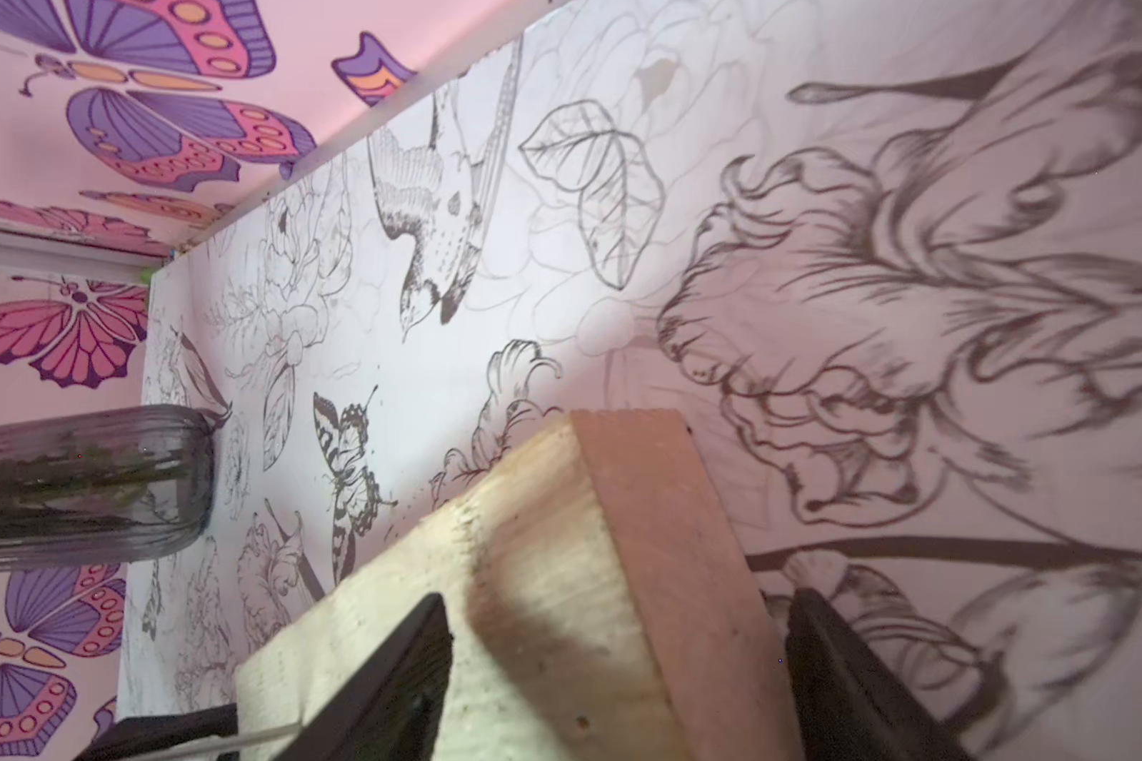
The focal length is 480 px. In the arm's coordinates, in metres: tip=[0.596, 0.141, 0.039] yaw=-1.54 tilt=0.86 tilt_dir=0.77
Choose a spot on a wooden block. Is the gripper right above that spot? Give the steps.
Wooden block: pixel (622, 672)
Where the gripper would land: (620, 623)
Offset right in the image ~ 0.013 m
Offset up in the image ~ 0.001 m
Image right, in the arm's axes = (cos(yaw), sin(yaw)) = (cos(-1.54), sin(-1.54)) = (0.031, -1.000)
Image up, in the arm's axes = (-sin(yaw), cos(yaw)) = (1.000, 0.031)
Move = offset right * image right + offset up * image up = 0.013 * (0.031, -1.000) + 0.001 * (1.000, 0.031) = (0.001, -0.013) m
New position = tip + move = (0.596, 0.141) + (0.001, -0.013) = (0.597, 0.128) m
Distance to move = sqrt(0.001**2 + (-0.013)**2) = 0.013 m
Lined up (within 0.02 m)? 0.013 < 0.02, so yes
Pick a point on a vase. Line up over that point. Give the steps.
Vase: pixel (93, 488)
Where the gripper would land: (620, 623)
Offset right in the image ~ -0.393 m
Offset up in the image ~ -0.007 m, ignoring height (the point only appears above the landing spot because of the viewpoint)
Image right, in the arm's axes = (cos(yaw), sin(yaw)) = (cos(-1.54), sin(-1.54)) = (0.031, -1.000)
Image up, in the arm's axes = (-sin(yaw), cos(yaw)) = (1.000, 0.031)
Move = offset right * image right + offset up * image up = -0.393 * (0.031, -1.000) + (-0.007) * (1.000, 0.031) = (-0.019, 0.393) m
New position = tip + move = (0.596, 0.141) + (-0.019, 0.393) = (0.577, 0.534) m
Distance to move = sqrt((-0.019)**2 + 0.393**2) = 0.393 m
Lined up already (within 0.02 m)? 0.393 >= 0.02, so no
